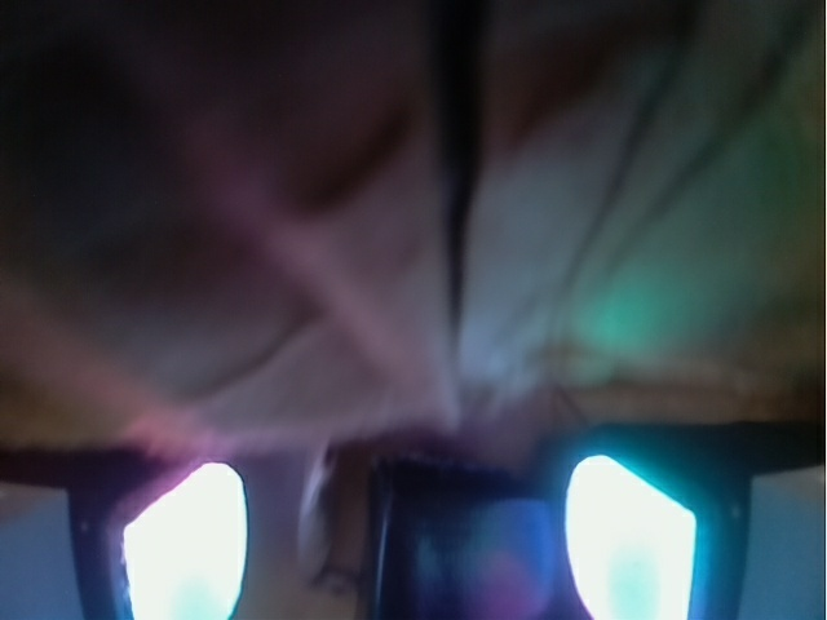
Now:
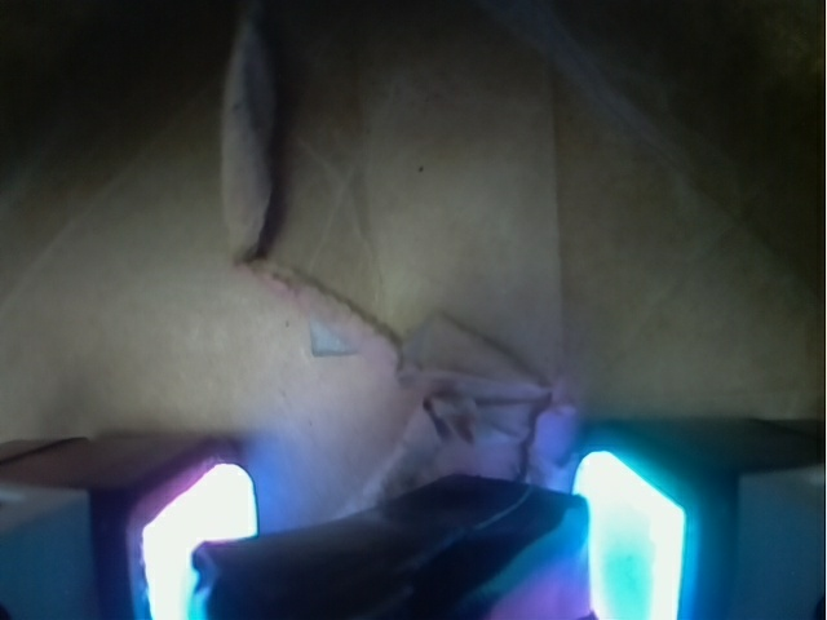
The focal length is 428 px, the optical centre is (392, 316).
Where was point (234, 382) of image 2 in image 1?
out of view
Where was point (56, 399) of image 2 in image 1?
out of view
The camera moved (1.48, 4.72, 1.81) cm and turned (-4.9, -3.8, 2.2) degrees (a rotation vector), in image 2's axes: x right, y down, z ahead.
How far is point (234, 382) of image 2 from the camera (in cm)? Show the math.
Same point in image 1: out of view, so can't triangulate
Depth ~ 6.5 cm
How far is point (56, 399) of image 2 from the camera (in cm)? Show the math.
Same point in image 1: out of view, so can't triangulate
Depth ~ 6.5 cm
